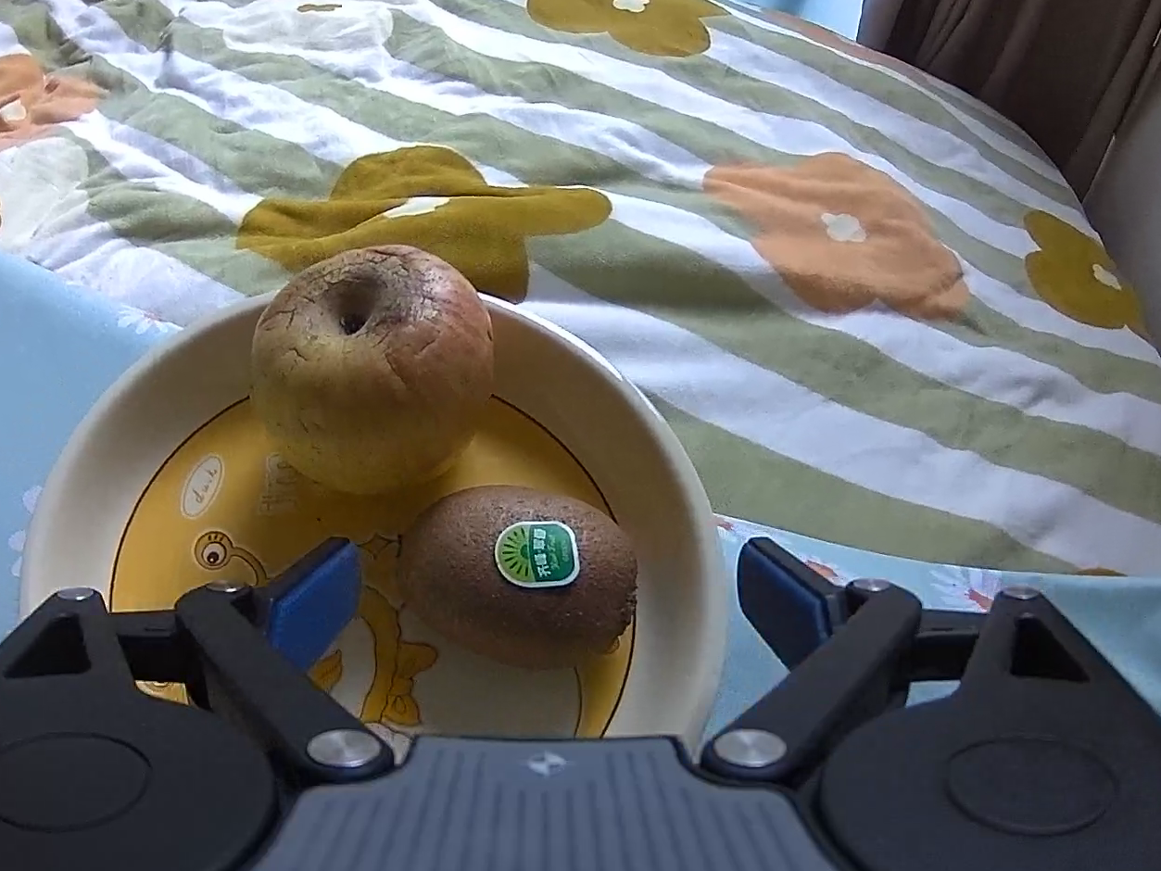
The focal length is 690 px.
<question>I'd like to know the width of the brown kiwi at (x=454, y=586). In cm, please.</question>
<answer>6.3 cm</answer>
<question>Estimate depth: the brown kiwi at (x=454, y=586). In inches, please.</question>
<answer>6.6 in</answer>
